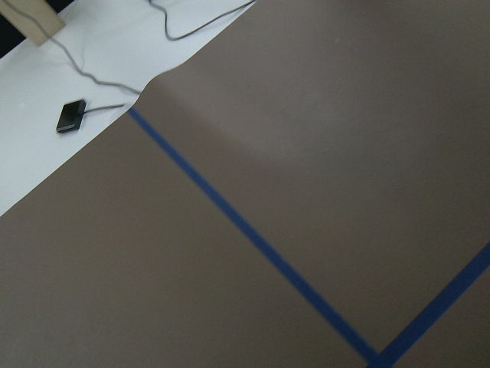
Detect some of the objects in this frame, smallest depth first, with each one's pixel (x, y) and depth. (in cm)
1. blue tape: [369, 354]; 24.9 cm
2. blue tape: [476, 267]; 25.7 cm

